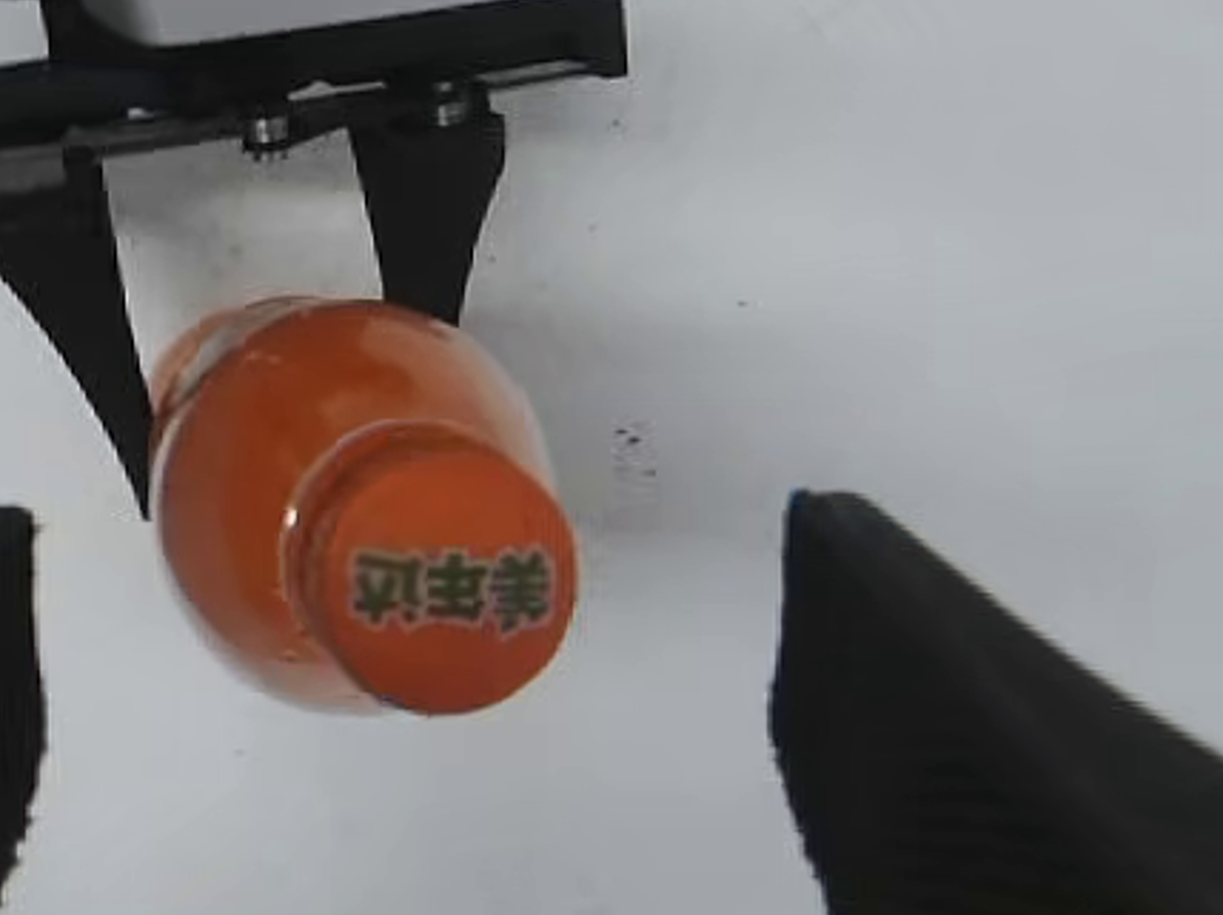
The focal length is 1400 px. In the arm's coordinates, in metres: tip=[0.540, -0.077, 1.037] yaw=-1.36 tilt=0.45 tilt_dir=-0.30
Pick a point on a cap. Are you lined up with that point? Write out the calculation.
Cap: pixel (434, 571)
Going straight down, the gripper lands at: (345, 541)
Gap right in the picture ≈ 0.009 m
Gap up in the picture ≈ -0.004 m
Picture right, in the arm's axes = (cos(yaw), sin(yaw)) = (cos(-1.36), sin(-1.36)) = (0.209, -0.978)
Picture up, in the arm's axes = (-sin(yaw), cos(yaw)) = (0.978, 0.209)
Move = gap right × picture right + gap up × picture up = 0.009 × (0.209, -0.978) + (-0.004) × (0.978, 0.209) = (-0.002, -0.010) m
Target = tip + move = (0.540, -0.077) + (-0.002, -0.010) = (0.538, -0.087) m
Distance to move = √((-0.002)² + (-0.010)²) = 0.010 m
Lined up (within 0.02 m)? 0.010 < 0.02, so yes
